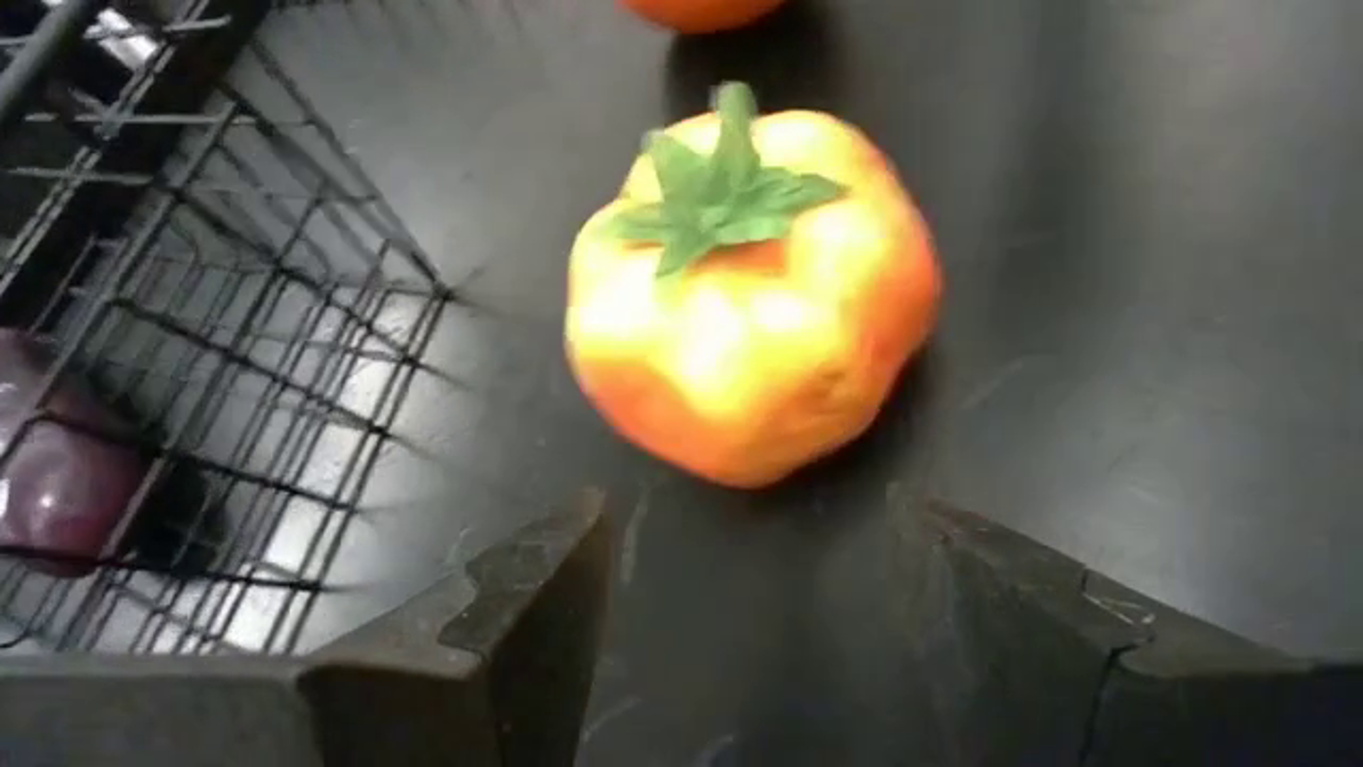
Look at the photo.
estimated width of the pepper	0.067 m
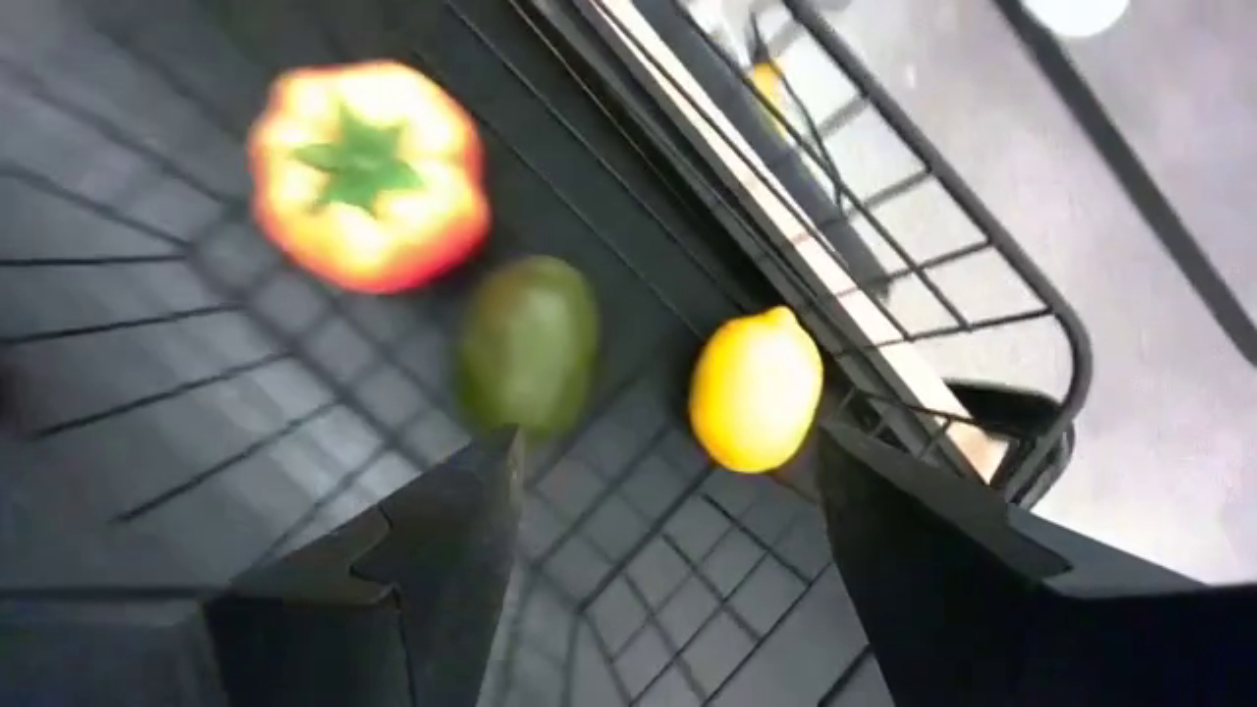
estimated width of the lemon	0.056 m
